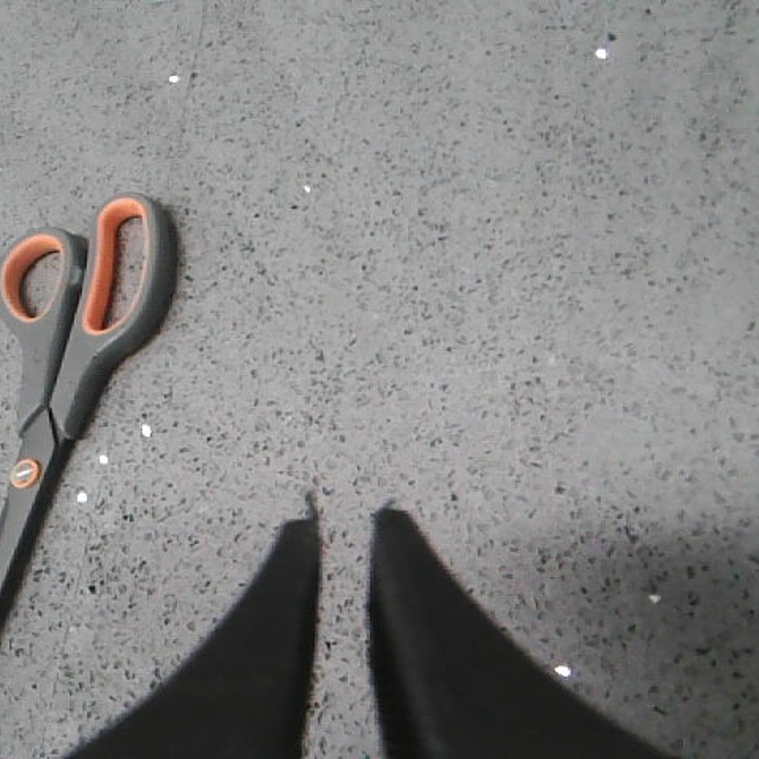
The left-right offset of the scissors at (71, 351) with respect to the end effector is ten centimetres left.
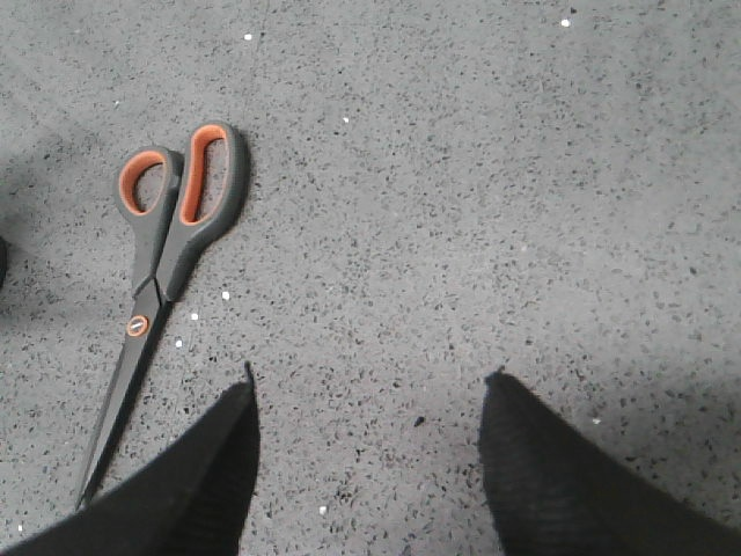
The left-right offset of the scissors with respect to the end effector is ten centimetres left.
